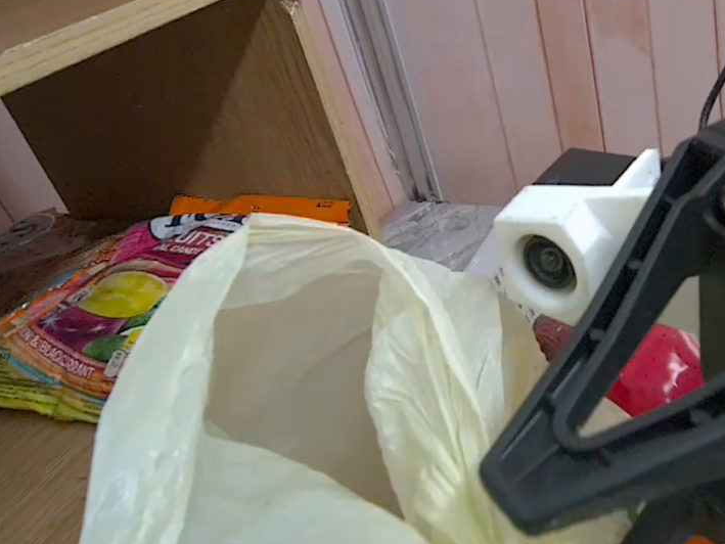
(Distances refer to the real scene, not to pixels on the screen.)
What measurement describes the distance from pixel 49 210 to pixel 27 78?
0.32 m

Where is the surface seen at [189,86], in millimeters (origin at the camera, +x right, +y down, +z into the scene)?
(-91, -99, 437)

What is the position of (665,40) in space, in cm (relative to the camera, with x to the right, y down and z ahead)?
(30.8, -22.3, 65.3)

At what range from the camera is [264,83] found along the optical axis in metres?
0.41

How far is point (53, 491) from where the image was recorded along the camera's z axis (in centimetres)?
32.8

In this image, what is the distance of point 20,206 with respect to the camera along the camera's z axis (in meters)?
0.61

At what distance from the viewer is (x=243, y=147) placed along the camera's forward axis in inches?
17.37

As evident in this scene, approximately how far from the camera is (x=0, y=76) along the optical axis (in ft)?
0.88

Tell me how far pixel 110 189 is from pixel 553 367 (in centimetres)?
46.7

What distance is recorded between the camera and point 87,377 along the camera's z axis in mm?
357

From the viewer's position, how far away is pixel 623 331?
0.12m

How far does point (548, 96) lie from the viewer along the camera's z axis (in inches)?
30.21

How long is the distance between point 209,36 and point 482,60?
45.9cm

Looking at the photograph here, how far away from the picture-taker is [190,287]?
0.517 ft

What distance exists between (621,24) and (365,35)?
30.9 cm

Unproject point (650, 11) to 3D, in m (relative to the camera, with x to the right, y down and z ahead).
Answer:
(0.290, -0.247, 0.649)
